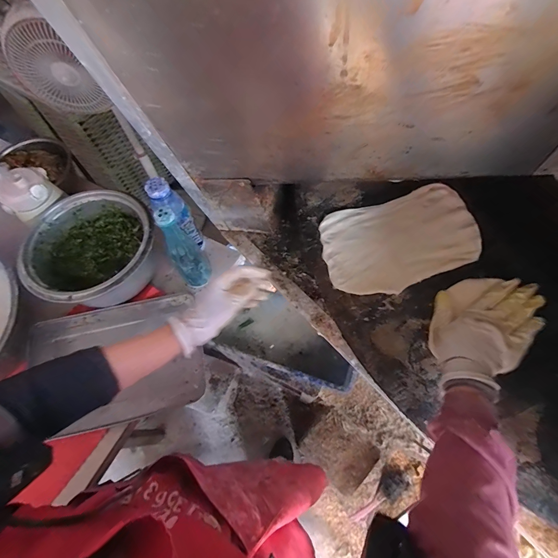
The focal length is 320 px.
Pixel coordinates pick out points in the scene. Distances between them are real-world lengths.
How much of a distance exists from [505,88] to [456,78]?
0.168ft

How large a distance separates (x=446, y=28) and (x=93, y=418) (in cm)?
74.2

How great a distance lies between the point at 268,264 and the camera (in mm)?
633

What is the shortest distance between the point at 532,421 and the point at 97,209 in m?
0.865

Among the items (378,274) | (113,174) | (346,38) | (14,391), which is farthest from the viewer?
(113,174)

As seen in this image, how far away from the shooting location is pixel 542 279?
481 millimetres

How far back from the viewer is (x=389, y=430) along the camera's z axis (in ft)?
4.180

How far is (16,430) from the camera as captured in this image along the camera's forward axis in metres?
0.305

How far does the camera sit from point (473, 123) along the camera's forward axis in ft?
1.136

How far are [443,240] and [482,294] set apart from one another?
0.100m

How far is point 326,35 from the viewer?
0.888ft

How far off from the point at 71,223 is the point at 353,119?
0.642 metres

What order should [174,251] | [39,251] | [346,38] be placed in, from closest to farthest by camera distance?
1. [346,38]
2. [174,251]
3. [39,251]

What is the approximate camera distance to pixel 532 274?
485 millimetres

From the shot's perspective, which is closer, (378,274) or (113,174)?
(378,274)

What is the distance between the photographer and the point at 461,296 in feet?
1.546

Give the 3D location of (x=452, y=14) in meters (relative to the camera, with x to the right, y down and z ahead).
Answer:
(0.136, -0.208, 0.253)

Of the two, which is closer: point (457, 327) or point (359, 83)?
point (359, 83)

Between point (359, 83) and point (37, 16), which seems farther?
point (37, 16)

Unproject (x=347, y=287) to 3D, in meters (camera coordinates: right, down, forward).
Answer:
(0.111, 0.013, 0.519)

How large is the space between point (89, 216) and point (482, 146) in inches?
29.19

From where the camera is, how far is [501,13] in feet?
0.828

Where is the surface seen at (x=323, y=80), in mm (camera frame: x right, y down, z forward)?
(43, -191, 311)
